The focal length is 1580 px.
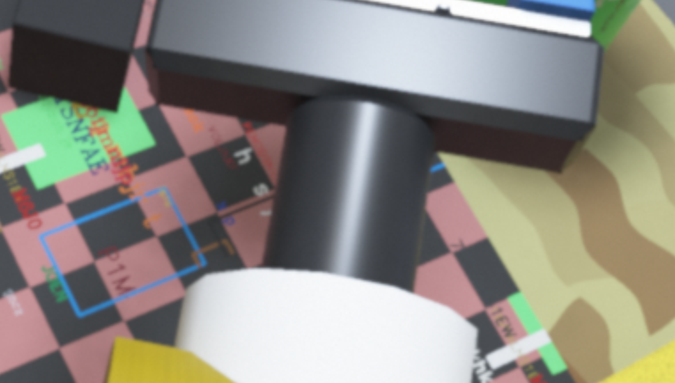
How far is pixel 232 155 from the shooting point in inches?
30.12

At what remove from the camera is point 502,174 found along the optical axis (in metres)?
0.79

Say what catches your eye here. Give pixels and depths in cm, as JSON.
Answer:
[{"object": "block", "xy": [78, 16], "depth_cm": 71.1}]

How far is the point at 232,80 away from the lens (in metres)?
0.44

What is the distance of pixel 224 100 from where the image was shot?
449 mm

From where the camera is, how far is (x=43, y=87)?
0.75 meters

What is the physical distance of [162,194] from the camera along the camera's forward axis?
2.452 feet
